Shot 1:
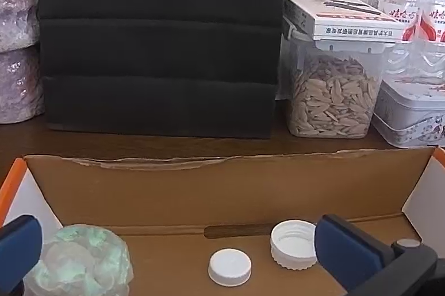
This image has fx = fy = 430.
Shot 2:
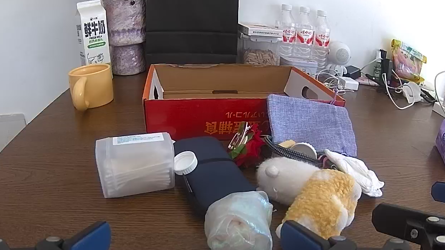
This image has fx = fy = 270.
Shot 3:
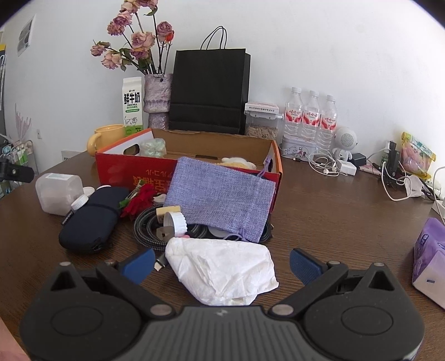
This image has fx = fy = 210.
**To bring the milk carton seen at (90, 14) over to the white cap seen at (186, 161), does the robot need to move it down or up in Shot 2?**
down

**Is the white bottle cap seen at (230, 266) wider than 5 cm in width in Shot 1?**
nope

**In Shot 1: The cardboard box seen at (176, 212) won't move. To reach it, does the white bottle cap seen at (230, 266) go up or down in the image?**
up

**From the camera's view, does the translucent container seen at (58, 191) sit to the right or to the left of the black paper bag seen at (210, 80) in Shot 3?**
left

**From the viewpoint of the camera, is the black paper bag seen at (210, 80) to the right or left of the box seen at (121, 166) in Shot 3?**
right

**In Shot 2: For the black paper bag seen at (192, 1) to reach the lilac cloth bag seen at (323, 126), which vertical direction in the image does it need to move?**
down

